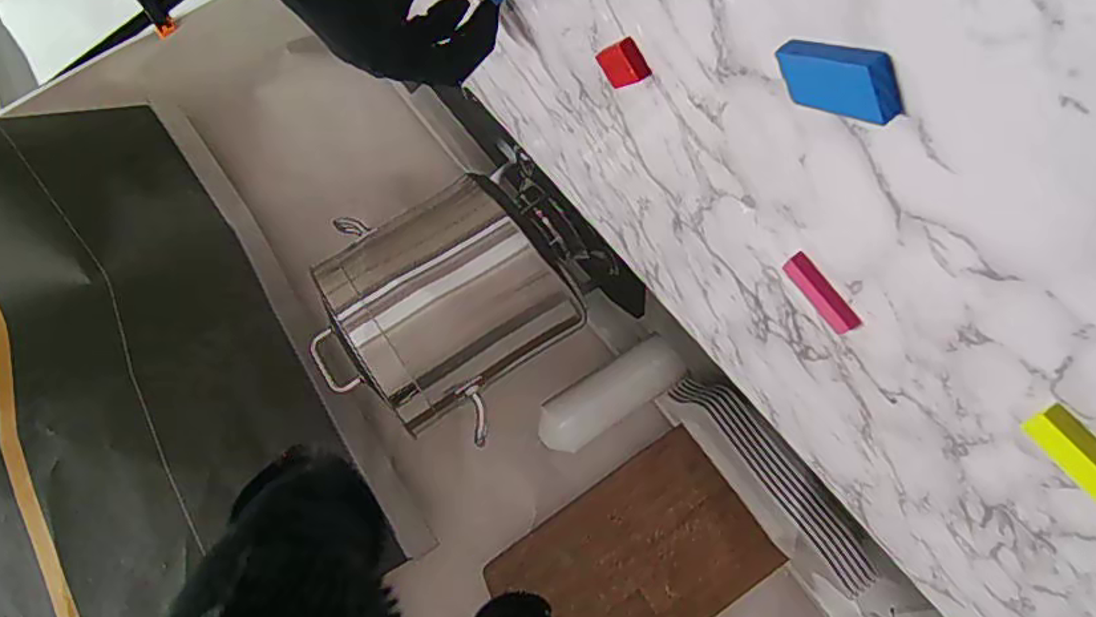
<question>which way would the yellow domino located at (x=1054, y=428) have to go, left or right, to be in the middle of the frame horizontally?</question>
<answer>Left</answer>
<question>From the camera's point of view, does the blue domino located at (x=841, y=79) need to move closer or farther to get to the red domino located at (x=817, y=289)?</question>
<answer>Farther</answer>
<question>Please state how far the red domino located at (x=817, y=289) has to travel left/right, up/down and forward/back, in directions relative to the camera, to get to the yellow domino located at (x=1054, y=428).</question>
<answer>Right: 1.9 inches / down: 2.2 inches / back: 3.9 inches</answer>
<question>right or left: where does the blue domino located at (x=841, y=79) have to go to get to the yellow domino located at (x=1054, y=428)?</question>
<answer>Right</answer>
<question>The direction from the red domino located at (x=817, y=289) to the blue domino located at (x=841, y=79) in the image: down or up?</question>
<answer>Up</answer>
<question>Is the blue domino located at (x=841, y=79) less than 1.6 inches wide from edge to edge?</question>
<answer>Yes</answer>
